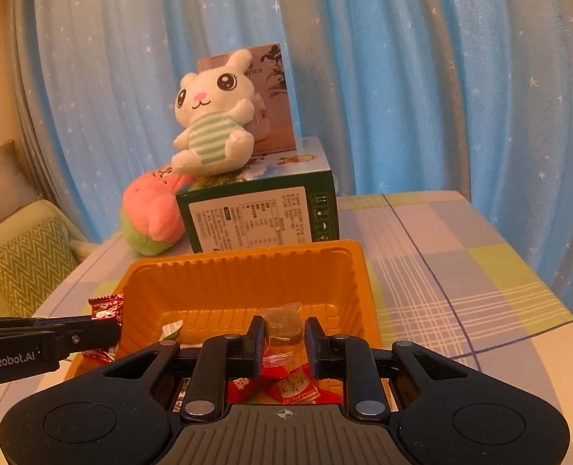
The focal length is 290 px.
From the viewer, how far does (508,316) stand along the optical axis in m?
0.243

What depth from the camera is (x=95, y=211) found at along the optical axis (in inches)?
44.04

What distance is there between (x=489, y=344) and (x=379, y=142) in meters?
0.532

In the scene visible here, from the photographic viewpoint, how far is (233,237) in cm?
38.4

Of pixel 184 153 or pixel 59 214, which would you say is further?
pixel 59 214

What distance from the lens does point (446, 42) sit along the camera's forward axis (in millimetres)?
392

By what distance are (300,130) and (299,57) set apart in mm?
159

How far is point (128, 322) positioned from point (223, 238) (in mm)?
167

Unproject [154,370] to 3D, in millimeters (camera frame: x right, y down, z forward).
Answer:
(-37, 37, 68)

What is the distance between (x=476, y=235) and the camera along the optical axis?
38.8cm

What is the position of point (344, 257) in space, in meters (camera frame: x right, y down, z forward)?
(0.058, 0.024, 0.284)

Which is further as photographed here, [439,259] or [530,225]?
[530,225]

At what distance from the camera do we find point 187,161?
0.356 metres

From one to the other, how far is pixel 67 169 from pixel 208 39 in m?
0.943

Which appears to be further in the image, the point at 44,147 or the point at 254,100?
the point at 44,147

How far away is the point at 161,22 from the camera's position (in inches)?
23.05

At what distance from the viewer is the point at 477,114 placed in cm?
48.9

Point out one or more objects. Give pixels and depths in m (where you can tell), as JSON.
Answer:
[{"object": "green carton", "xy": [262, 215], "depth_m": 0.368}, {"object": "orange plastic tray", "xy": [207, 280], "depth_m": 0.319}, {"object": "sofa cushion", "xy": [28, 257]}, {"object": "white rabbit plush", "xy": [215, 117], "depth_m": 0.354}, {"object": "clear-wrapped brown candy", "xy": [283, 326]}]
